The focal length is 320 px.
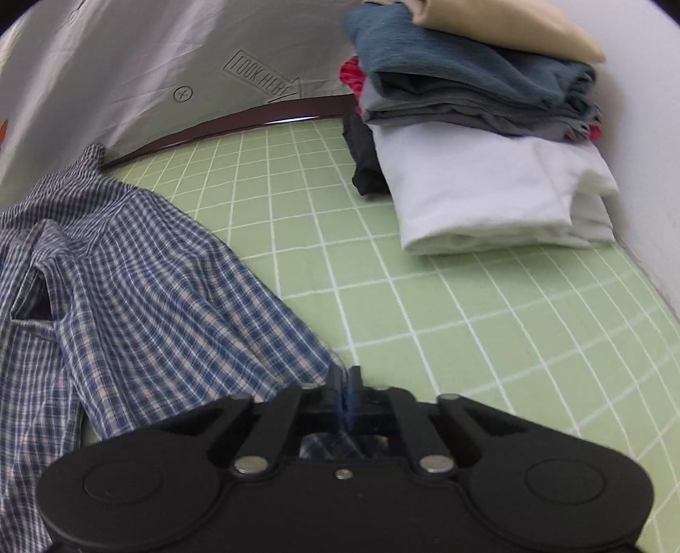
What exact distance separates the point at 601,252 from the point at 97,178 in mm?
623

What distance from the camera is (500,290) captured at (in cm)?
21.8

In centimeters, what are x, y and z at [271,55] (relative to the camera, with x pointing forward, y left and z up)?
(34.5, 10.8, 34.4)

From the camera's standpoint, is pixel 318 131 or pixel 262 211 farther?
pixel 318 131

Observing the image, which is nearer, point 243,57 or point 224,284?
point 224,284

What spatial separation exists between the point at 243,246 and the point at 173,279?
0.065 m

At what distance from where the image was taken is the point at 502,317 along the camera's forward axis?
0.203 metres

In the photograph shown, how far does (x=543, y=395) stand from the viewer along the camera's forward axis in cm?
16.4

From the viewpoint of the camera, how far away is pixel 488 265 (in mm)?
234

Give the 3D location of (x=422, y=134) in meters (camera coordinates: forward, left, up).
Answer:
(0.228, -0.061, 0.133)

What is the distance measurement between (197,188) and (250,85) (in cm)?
19.9

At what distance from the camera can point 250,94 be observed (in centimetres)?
38.7

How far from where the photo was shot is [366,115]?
0.232 meters

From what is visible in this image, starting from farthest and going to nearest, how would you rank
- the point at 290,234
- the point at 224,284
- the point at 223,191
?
the point at 223,191, the point at 290,234, the point at 224,284

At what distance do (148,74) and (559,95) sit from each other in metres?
0.501

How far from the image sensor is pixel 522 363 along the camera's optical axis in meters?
0.179

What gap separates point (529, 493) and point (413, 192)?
0.694 ft

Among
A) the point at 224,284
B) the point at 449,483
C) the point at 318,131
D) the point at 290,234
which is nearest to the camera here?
the point at 449,483

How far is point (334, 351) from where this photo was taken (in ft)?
0.614

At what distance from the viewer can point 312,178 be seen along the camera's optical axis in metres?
0.321

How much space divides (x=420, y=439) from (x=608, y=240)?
35.2 cm

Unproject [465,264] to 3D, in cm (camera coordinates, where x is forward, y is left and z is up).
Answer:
(23.4, -9.1, 2.6)
